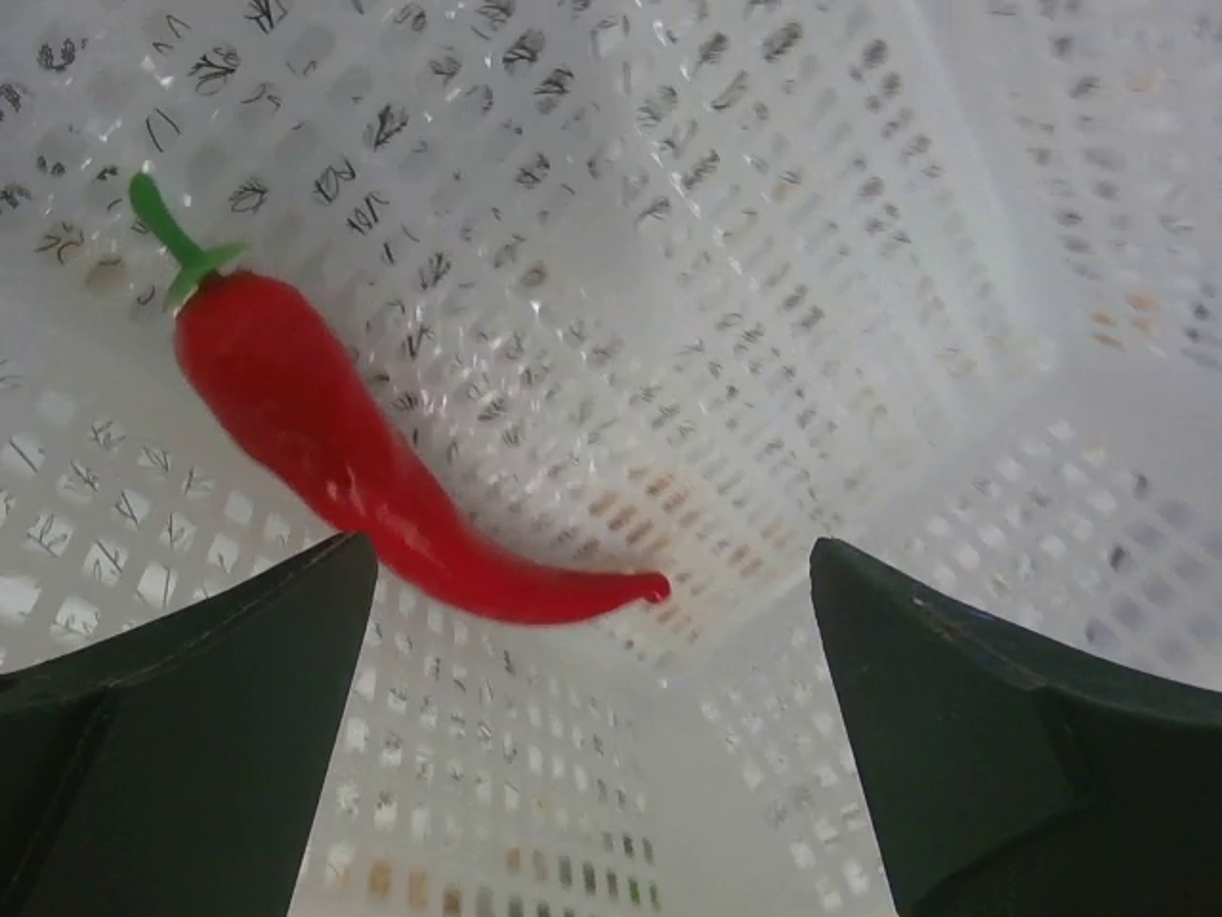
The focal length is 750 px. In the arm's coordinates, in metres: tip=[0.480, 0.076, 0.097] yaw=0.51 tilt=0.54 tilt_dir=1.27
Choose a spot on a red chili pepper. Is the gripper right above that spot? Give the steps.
Red chili pepper: at (256, 352)
Spot straight below the gripper: (488, 413)
Gap right in the picture ~ -0.054 m
Gap up in the picture ~ 0.033 m
Picture right, in the arm's axes = (cos(yaw), sin(yaw)) = (cos(0.51), sin(0.51)) = (0.873, 0.488)
Picture up, in the arm's axes = (-sin(yaw), cos(yaw)) = (-0.488, 0.873)
Move = gap right * picture right + gap up * picture up = -0.054 * (0.873, 0.488) + 0.033 * (-0.488, 0.873) = (-0.063, 0.002) m
Target = tip + move = (0.480, 0.076) + (-0.063, 0.002) = (0.417, 0.078) m
Distance to move = sqrt((-0.063)**2 + 0.002**2) = 0.063 m
Lined up (within 0.02 m)? 0.063 >= 0.02, so no
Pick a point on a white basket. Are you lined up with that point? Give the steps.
White basket: at (711, 285)
Spot straight below the gripper: (488, 413)
Gap right in the picture ~ 0.066 m
Gap up in the picture ~ 0.030 m
Picture right, in the arm's axes = (cos(yaw), sin(yaw)) = (cos(0.51), sin(0.51)) = (0.873, 0.488)
Picture up, in the arm's axes = (-sin(yaw), cos(yaw)) = (-0.488, 0.873)
Move = gap right * picture right + gap up * picture up = 0.066 * (0.873, 0.488) + 0.030 * (-0.488, 0.873) = (0.043, 0.058) m
Target = tip + move = (0.480, 0.076) + (0.043, 0.058) = (0.523, 0.134) m
Distance to move = sqrt(0.043**2 + 0.058**2) = 0.072 m
Lined up (within 0.02 m)? 0.072 >= 0.02, so no
